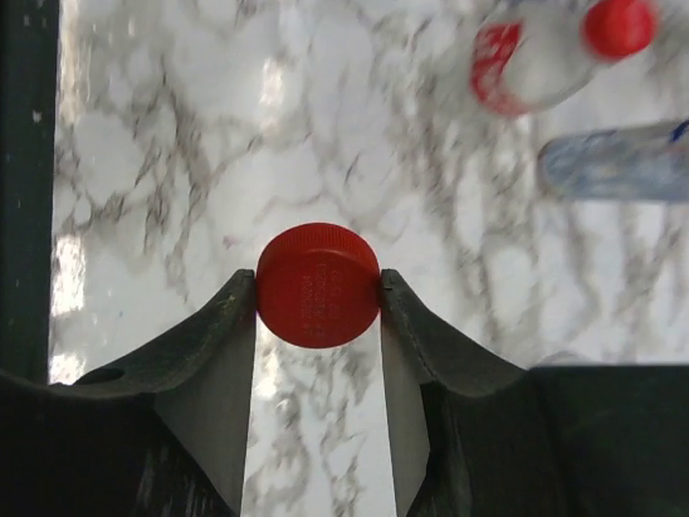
### Suppose the robot spins its wrist half a turn around the camera's viewing axis. Would the red cap at pixel (318,274) then appear left or right of the bottle at pixel (684,161)?
right

### If the gripper traveled in a straight line from the camera to each object, which trip would be shorter, the bottle at pixel (684,161) or the red cap at pixel (318,274)?
the red cap

### If you set aside whichever of the bottle at pixel (684,161) and the red cap at pixel (318,274) is farther from the camera, is the red cap at pixel (318,274) what remains?
yes

### Cutting the photo along a vertical line between the bottle at pixel (684,161) and the red cap at pixel (318,274), which half, left or right, would the red cap at pixel (318,274) end up in?
left

